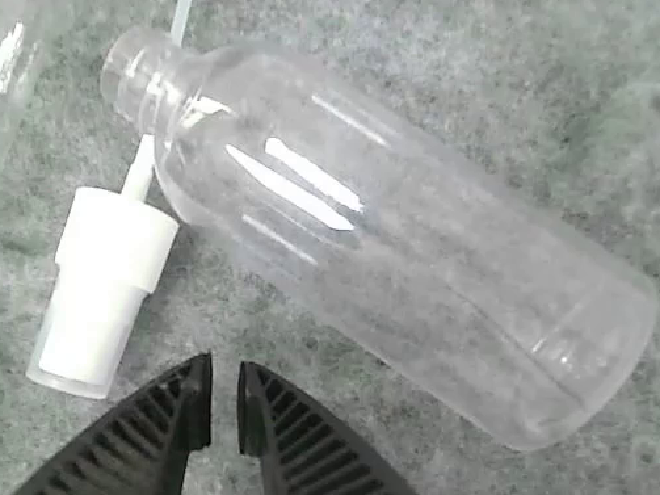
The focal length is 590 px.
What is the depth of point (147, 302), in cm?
14.3
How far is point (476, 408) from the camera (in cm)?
13.8
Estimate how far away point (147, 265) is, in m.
0.13
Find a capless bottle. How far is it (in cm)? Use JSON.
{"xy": [385, 267], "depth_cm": 14.2}
